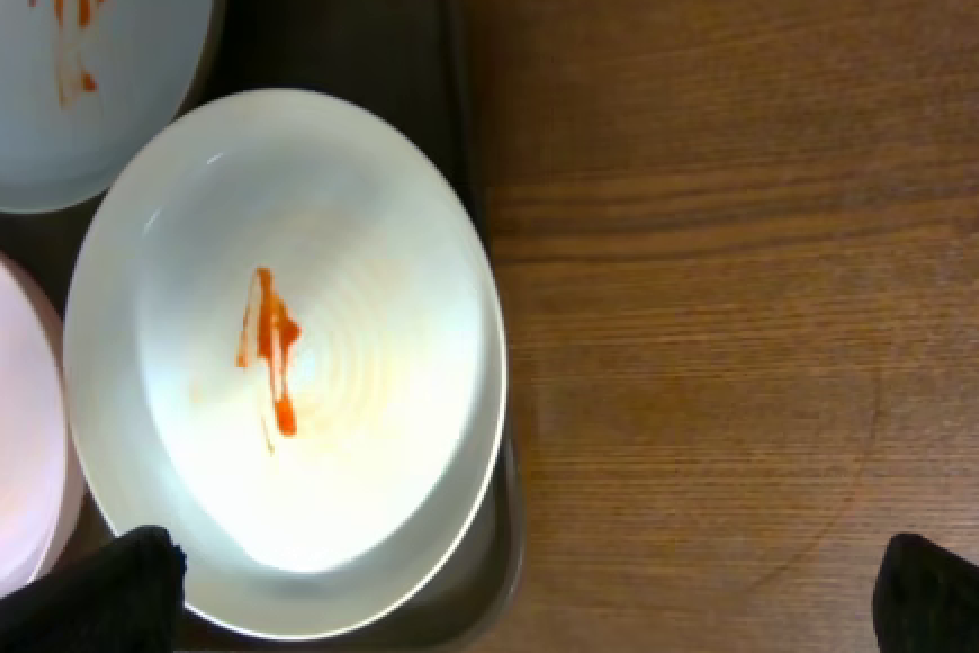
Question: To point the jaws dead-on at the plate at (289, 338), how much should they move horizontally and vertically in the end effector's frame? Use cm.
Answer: 8.7 cm to the left / 5.1 cm down

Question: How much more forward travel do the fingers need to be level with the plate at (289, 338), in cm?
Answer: around 16.3 cm

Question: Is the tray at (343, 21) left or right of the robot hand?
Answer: left

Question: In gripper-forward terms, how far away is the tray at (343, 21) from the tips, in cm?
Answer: around 22.0 cm

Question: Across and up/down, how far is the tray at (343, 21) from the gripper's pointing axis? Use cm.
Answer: 7.0 cm to the left / 5.3 cm up

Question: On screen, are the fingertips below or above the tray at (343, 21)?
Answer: below

